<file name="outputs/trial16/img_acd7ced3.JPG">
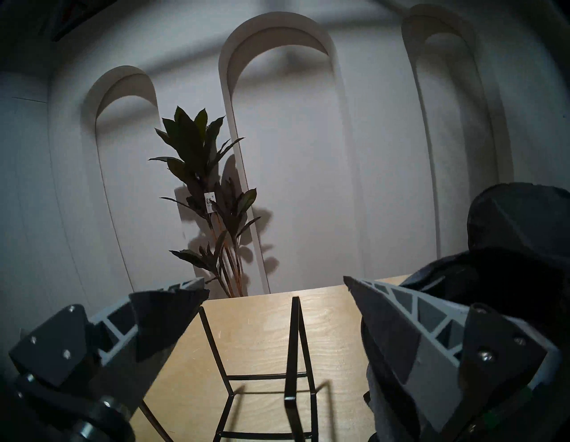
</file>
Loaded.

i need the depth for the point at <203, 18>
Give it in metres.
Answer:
Approximately 1.28 metres.
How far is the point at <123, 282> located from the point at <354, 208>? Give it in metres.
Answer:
Approximately 2.08 metres.
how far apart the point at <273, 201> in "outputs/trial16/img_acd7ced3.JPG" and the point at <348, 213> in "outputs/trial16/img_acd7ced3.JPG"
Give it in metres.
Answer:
Approximately 0.58 metres.
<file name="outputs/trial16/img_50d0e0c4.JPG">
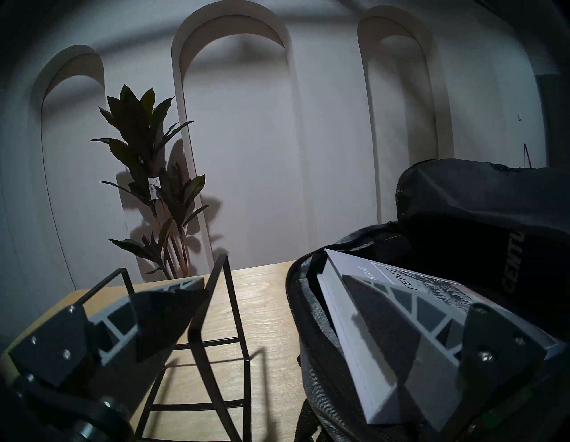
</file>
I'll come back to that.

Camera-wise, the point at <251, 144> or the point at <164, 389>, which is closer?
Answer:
The point at <164, 389>.
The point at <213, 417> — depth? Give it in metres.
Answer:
Approximately 0.17 metres.
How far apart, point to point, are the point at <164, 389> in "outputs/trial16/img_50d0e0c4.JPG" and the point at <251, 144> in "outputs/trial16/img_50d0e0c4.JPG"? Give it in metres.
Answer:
Approximately 1.56 metres.
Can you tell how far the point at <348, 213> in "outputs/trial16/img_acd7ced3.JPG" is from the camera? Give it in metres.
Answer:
Approximately 1.63 metres.
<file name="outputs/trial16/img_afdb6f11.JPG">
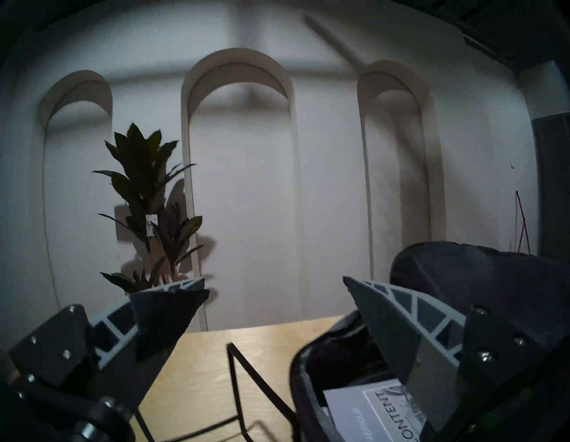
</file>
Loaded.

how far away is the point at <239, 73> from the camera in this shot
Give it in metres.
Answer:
Approximately 1.59 metres.
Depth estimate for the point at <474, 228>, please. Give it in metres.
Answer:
Approximately 1.79 metres.
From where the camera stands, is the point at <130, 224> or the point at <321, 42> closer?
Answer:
The point at <130, 224>.
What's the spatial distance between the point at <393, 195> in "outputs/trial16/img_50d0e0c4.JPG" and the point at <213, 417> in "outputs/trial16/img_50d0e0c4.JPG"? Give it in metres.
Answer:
Approximately 1.96 metres.
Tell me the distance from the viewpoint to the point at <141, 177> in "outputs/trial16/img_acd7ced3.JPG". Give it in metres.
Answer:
Approximately 1.68 metres.
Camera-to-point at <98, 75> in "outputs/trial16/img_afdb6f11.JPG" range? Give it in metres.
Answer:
Approximately 1.25 metres.
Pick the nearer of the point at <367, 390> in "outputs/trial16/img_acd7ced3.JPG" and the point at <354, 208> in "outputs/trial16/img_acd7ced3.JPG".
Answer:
The point at <367, 390> in "outputs/trial16/img_acd7ced3.JPG".
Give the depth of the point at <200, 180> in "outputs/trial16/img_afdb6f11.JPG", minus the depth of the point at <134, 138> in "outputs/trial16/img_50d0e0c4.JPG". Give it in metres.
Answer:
0.55 metres.
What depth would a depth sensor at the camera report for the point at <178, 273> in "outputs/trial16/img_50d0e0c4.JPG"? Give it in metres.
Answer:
Approximately 1.43 metres.
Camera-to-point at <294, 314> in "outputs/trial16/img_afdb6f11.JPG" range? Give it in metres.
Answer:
Approximately 1.73 metres.
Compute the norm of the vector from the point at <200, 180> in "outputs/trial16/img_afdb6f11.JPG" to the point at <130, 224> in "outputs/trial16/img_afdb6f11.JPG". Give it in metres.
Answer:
Approximately 0.57 metres.
